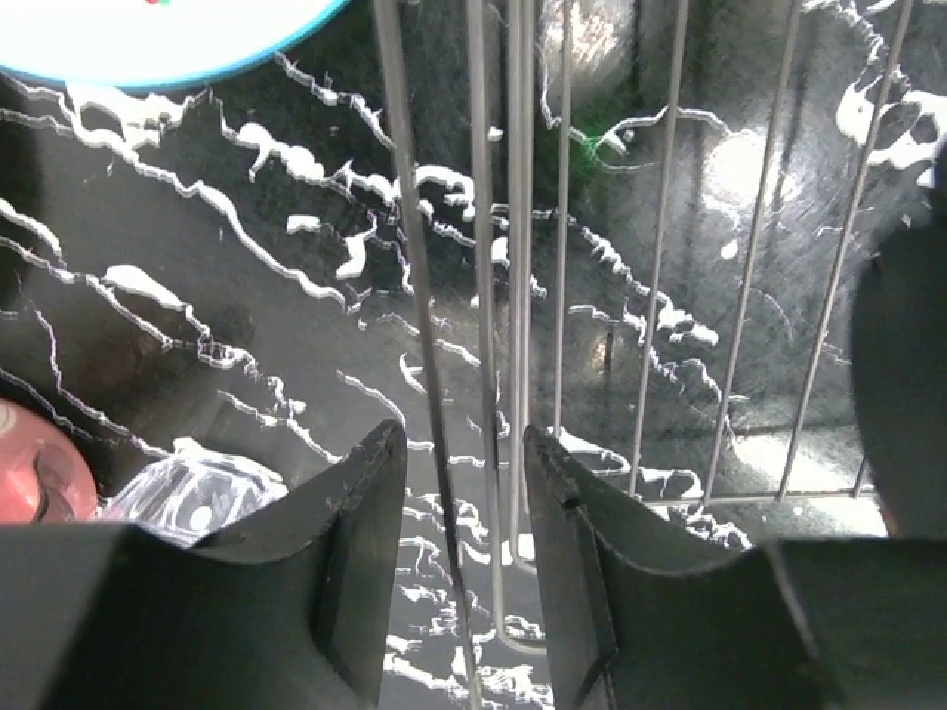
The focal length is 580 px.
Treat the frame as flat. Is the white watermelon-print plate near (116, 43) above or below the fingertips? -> In the frame, the white watermelon-print plate near (116, 43) is above the fingertips.
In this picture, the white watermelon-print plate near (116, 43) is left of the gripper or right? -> The white watermelon-print plate near (116, 43)? left.
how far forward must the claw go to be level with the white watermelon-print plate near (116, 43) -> It's 3.4 in.
